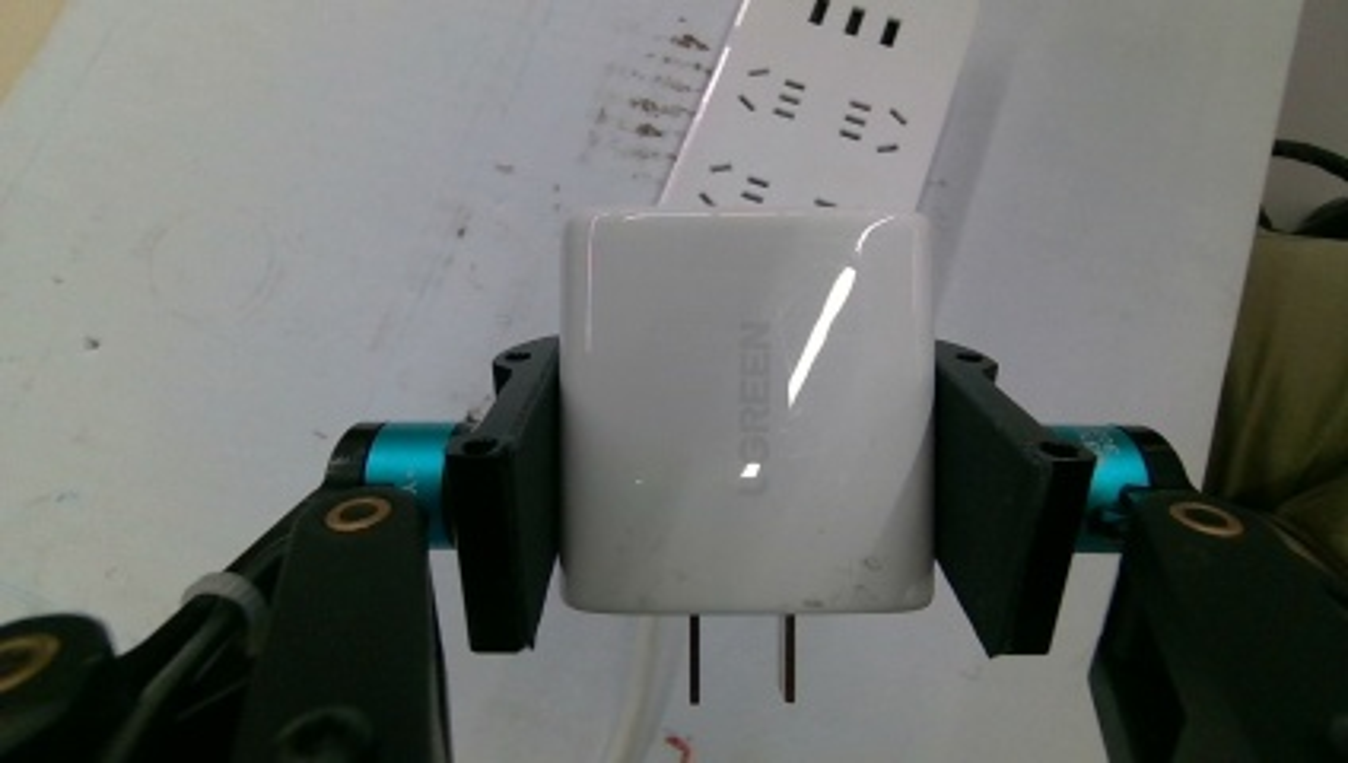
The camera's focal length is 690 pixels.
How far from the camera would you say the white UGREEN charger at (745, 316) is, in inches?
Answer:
Approx. 3.8 inches.
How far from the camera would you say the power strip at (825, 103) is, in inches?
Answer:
Approx. 9.9 inches.
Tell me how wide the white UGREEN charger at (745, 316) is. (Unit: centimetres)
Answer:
Approx. 5.1 centimetres.
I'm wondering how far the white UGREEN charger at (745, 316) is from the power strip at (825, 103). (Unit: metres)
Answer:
Approx. 0.187 metres.
